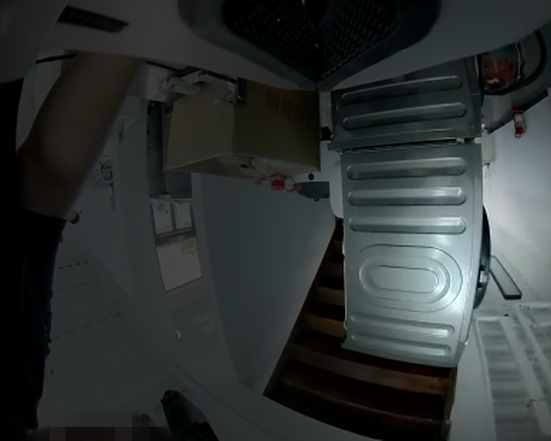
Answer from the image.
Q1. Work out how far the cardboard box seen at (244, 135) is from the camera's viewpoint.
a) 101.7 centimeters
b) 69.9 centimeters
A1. b

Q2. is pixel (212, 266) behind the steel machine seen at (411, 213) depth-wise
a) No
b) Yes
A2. b

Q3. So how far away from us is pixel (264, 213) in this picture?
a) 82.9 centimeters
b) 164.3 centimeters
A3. b

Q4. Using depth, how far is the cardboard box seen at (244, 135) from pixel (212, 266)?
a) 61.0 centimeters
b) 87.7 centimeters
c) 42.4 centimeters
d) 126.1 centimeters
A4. b

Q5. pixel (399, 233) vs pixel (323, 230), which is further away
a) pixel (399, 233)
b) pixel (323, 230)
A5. b

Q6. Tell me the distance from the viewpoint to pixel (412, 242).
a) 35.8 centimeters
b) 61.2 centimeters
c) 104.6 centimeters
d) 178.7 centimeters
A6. b

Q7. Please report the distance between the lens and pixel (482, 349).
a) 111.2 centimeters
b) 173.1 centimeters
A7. a

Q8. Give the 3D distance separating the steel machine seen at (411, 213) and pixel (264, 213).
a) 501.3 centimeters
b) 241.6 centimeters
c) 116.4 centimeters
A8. c

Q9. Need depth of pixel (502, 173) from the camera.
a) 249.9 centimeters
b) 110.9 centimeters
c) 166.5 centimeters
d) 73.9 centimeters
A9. a

